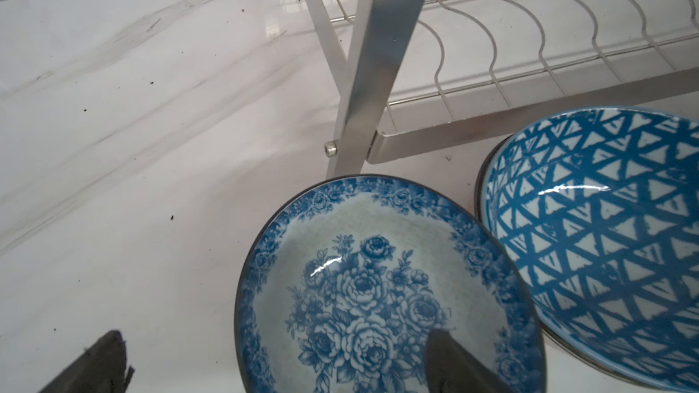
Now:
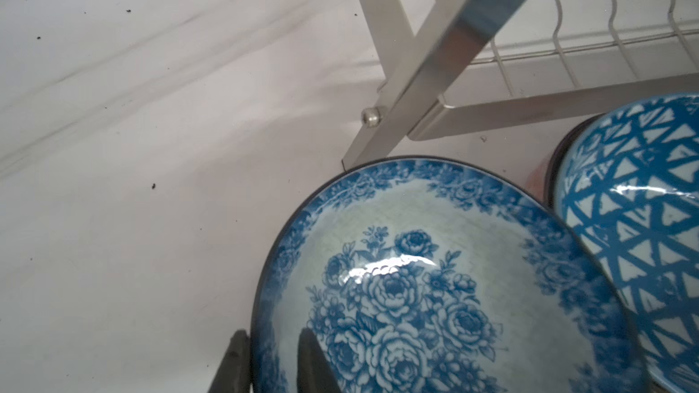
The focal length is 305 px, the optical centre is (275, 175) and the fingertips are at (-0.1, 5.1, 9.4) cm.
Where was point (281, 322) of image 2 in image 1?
[262, 310]
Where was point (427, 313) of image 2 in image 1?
[392, 306]
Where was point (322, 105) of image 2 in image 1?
[306, 142]
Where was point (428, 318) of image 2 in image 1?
[393, 310]
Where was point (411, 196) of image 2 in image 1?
[362, 207]
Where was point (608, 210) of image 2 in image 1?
[553, 210]
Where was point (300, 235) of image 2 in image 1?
[273, 241]
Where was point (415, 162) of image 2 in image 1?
[356, 179]
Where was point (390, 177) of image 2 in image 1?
[340, 193]
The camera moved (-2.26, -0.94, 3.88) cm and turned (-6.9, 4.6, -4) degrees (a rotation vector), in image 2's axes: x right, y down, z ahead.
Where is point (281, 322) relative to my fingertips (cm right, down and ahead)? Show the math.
Match in image 1: (262, 310)
Lens distortion: small
Without the rotation = (262, 310) rotated by (6.9, -4.6, 4) degrees = (231, 267)
Shift in y = 267 - 322 = -55 px
Pixels from centre = 267 - 175 = 92 px
Depth = (focal length * move down - pixels from centre * move ahead) / shift = (305 * (-0.94) - 92 * 3.88) / (-55) = (-286.7 - 356.96) / (-55) = -643.66 / (-55) = 11.7 cm
Right of the camera ~ 0.2 cm
Down from the camera ~ 5.3 cm
From the fingertips = (right, down, depth) - fingertips = (0.2, 5.3, 11.7) - (-0.1, 5.1, 9.4) = (0.3, 0.2, 2.3) cm
Between the fingers? no
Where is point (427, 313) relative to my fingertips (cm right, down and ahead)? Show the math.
Match in image 1: (392, 306)
Lens distortion: small
Without the rotation = (392, 306) rotated by (6.9, -4.6, 4) degrees = (353, 268)
Shift in x = 353 - 427 = -74 px
Pixels from centre = 353 - 275 = 78 px
Depth = (focal length * move right - pixels from centre * move ahead) / shift = (305 * (-2.26) - 78 * 3.88) / (-74) = (-689.3 - 302.64) / (-74) = -991.94 / (-74) = 13.4 cm
Right of the camera ~ 6.7 cm
Down from the camera ~ 5.7 cm
From the fingertips = (right, down, depth) - fingertips = (6.7, 5.7, 13.4) - (-0.1, 5.1, 9.4) = (6.8, 0.6, 4.0) cm
Between the fingers? no
